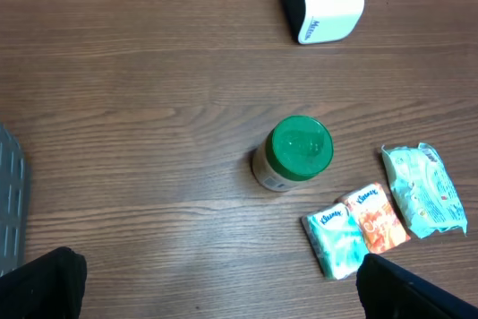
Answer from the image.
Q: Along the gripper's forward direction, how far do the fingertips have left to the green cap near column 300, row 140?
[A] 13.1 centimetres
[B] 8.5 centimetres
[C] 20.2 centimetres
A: C
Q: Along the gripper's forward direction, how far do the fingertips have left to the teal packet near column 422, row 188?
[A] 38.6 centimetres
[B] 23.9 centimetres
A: B
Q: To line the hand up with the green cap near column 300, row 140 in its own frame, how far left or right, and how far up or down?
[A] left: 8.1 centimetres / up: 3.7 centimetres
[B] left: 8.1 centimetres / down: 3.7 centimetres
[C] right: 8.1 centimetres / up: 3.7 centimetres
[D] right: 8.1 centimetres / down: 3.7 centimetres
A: D
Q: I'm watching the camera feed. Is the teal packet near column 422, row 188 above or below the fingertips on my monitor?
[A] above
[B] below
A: A
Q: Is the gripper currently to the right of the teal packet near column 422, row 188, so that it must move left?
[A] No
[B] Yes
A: A
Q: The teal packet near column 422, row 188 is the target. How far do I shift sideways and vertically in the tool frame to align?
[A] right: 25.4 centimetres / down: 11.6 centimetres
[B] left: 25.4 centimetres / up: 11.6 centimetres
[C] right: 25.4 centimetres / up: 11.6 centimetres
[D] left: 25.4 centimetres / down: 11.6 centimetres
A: A
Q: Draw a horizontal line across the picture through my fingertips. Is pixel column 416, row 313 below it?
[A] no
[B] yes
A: B
